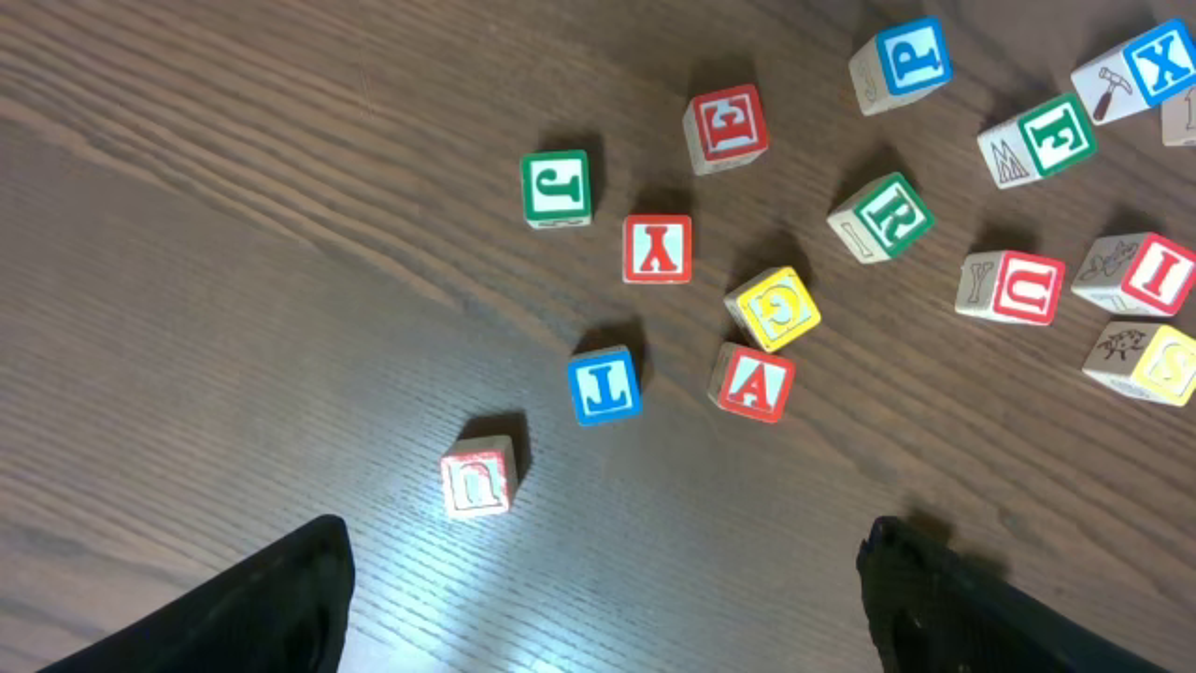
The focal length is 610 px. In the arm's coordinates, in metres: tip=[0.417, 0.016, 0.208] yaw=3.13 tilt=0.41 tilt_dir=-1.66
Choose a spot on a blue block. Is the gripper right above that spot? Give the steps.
Blue block: pixel (604, 386)
Where the gripper would land: (586, 392)
Offset right in the image ≈ 0.009 m
Offset up in the image ≈ 0.003 m
Image right, in the arm's axes = (cos(yaw), sin(yaw)) = (cos(3.13), sin(3.13)) = (-1.000, 0.012)
Image up, in the arm's axes = (-sin(yaw), cos(yaw)) = (-0.012, -1.000)
Move = offset right × image right + offset up × image up = 0.009 × (-1.000, 0.012) + 0.003 × (-0.012, -1.000) = (-0.009, -0.003) m
Target = tip + move = (0.417, 0.016) + (-0.009, -0.003) = (0.408, 0.013) m
Distance to move = √((-0.009)² + (-0.003)²) = 0.009 m
Lined up (within 0.02 m)? 0.009 < 0.02, so yes
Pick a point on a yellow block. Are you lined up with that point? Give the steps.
Yellow block: pixel (778, 309)
Where the gripper would land: (586, 392)
Offset right in the image ≈ 0.088 m
Offset up in the image ≈ 0.038 m
Image right, in the arm's axes = (cos(yaw), sin(yaw)) = (cos(3.13), sin(3.13)) = (-1.000, 0.012)
Image up, in the arm's axes = (-sin(yaw), cos(yaw)) = (-0.012, -1.000)
Move = offset right × image right + offset up × image up = 0.088 × (-1.000, 0.012) + 0.038 × (-0.012, -1.000) = (-0.088, -0.037) m
Target = tip + move = (0.417, 0.016) + (-0.088, -0.037) = (0.329, -0.021) m
Distance to move = √((-0.088)² + (-0.037)²) = 0.095 m
Lined up (within 0.02 m)? 0.095 ≥ 0.02, so no
